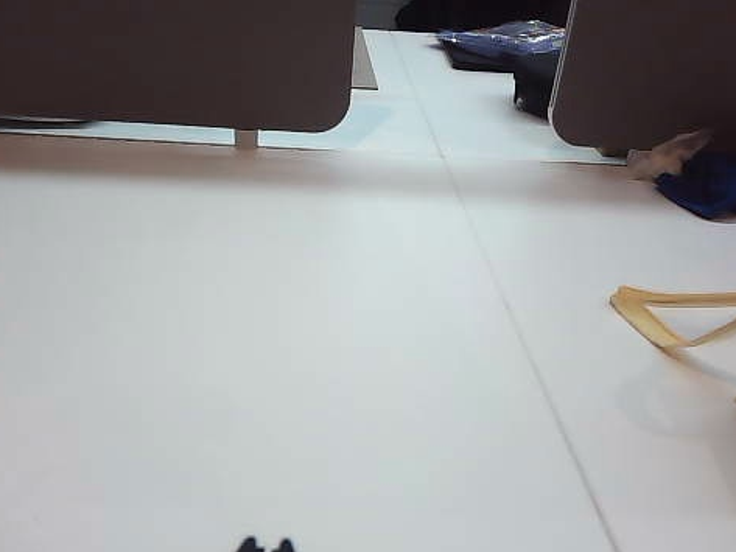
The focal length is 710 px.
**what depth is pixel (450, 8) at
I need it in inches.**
roughly 127.1 inches

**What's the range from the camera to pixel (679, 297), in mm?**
roughly 498 millimeters

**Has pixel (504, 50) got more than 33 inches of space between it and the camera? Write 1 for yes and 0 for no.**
1

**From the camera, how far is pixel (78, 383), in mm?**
roughly 363 millimeters

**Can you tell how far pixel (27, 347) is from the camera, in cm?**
roughly 38.6 centimeters

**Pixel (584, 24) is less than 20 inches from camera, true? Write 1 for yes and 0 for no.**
0

